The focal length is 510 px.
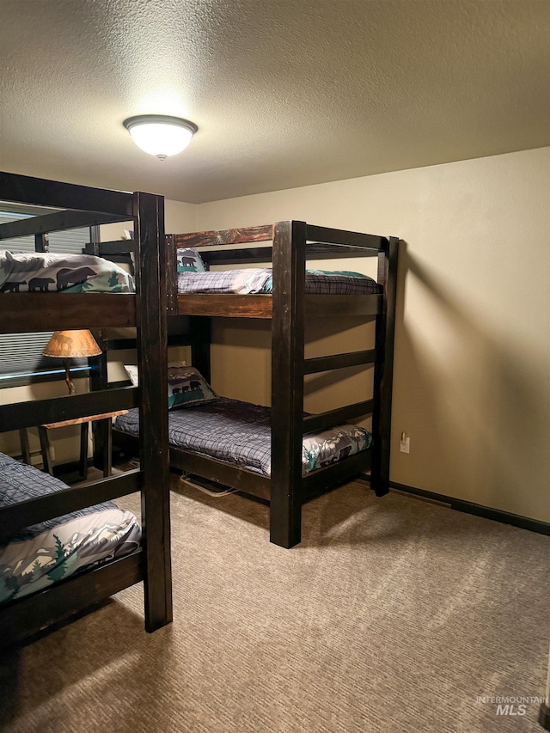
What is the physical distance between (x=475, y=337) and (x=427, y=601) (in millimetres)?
1532

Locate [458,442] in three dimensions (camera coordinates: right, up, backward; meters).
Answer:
(1.14, -0.47, -3.14)

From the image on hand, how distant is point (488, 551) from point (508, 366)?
102cm

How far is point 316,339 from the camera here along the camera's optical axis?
3.77m

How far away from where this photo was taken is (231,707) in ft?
5.38

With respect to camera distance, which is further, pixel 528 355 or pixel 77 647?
pixel 528 355

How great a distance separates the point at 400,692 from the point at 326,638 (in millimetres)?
345

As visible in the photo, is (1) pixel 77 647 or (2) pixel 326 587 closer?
(1) pixel 77 647

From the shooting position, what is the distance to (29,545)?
66.2 inches

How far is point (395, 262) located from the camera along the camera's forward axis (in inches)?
129

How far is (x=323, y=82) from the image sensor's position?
1844 millimetres

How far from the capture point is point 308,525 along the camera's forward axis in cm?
292

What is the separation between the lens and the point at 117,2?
1321mm

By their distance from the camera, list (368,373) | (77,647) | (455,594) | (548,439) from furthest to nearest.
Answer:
(368,373), (548,439), (455,594), (77,647)

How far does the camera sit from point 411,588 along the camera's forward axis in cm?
233

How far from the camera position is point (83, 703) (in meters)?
1.65

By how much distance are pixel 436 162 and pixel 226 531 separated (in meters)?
2.48

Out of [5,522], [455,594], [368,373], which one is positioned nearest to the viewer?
[5,522]

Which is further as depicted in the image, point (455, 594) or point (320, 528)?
point (320, 528)

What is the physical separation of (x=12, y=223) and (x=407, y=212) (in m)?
2.26

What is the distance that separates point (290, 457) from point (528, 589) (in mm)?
1259

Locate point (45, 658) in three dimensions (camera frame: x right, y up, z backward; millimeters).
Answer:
(-834, -1064, -1852)

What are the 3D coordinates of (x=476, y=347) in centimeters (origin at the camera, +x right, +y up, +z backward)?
(120, 11, -302)
